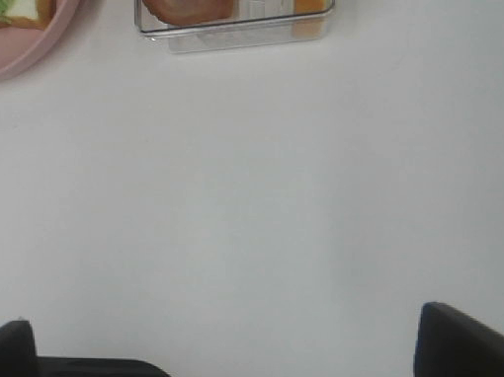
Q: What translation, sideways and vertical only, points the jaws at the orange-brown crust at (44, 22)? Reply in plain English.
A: About 12.9 cm to the left and 7.7 cm up.
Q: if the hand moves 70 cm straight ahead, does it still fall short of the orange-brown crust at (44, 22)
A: no
